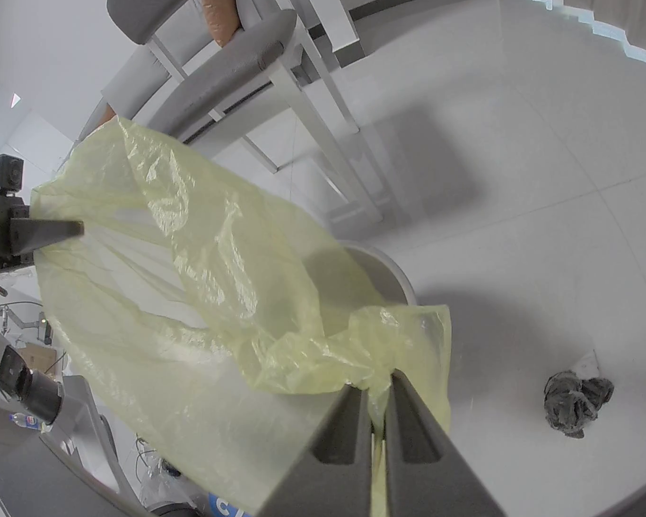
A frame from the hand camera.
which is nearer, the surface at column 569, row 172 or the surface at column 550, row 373 surface at column 550, row 373
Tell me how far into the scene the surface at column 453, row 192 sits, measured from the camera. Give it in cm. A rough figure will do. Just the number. 50
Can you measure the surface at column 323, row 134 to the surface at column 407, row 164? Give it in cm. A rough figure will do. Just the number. 34
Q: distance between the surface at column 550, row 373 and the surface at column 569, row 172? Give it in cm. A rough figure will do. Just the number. 45
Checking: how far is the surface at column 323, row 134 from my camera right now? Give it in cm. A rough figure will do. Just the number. 36
